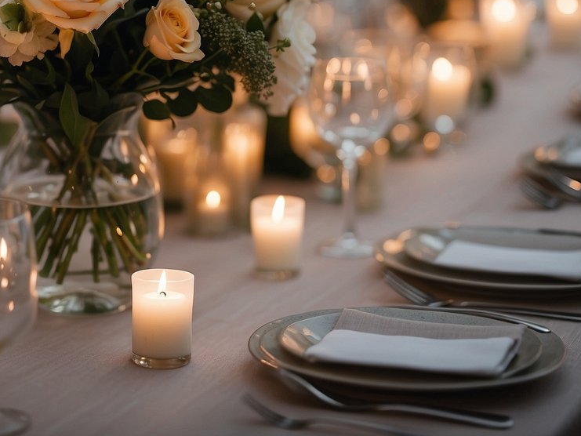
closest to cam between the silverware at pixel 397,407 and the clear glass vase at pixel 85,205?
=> The silverware, I think.
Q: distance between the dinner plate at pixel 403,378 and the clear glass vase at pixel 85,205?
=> About 0.3 metres.
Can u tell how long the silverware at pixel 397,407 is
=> 0.2 metres or so.
